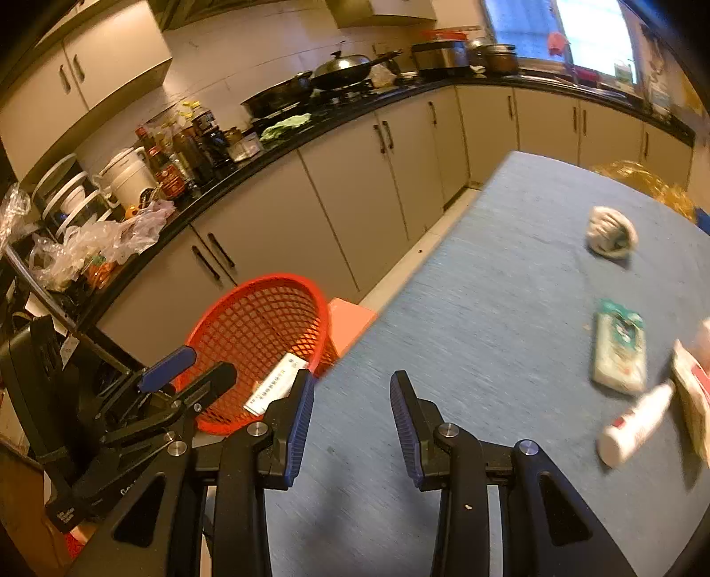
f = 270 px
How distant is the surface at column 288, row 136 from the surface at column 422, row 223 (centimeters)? roughly 87.8 centimeters
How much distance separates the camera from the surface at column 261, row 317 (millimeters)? roughly 373 millimeters
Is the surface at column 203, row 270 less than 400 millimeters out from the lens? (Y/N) N
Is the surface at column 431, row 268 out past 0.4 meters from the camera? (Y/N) N
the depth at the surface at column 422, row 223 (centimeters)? roughly 136.5 centimeters
